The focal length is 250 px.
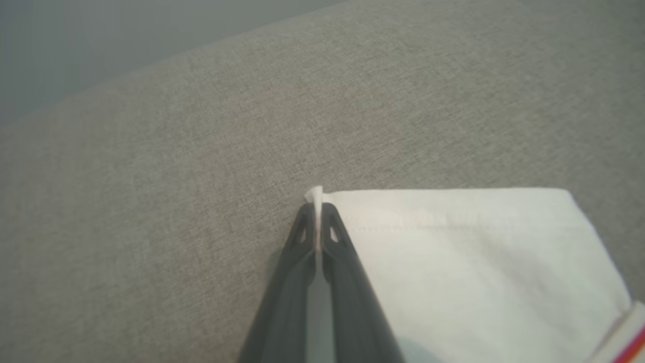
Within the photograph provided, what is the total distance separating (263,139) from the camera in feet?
0.387

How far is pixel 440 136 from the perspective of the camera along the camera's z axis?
121 millimetres

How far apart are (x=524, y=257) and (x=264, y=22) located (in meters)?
0.188

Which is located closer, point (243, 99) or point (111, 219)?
point (111, 219)

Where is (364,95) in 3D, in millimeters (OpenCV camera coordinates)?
(22, -52, 130)

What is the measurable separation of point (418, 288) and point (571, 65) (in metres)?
0.176

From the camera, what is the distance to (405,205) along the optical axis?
0.105 m

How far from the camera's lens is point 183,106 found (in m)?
0.126

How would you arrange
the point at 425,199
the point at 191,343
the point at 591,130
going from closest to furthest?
the point at 191,343 → the point at 425,199 → the point at 591,130

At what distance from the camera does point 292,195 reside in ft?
0.351

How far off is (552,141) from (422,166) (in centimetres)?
7.4

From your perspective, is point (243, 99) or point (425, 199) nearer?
point (425, 199)

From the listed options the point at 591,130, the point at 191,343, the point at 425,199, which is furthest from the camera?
the point at 591,130

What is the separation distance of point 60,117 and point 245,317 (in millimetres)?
144

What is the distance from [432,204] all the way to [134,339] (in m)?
0.125

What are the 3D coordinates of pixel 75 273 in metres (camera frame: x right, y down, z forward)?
(-0.097, 0.031, 0.092)

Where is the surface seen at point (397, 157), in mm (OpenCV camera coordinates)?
(35, -17, 116)

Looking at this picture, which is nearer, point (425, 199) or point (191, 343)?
point (191, 343)

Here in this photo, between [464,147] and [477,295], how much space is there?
0.221 ft

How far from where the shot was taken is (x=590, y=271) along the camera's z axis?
93mm

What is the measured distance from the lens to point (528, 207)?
105 mm

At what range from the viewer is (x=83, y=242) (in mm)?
97

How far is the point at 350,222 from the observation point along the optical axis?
0.336ft
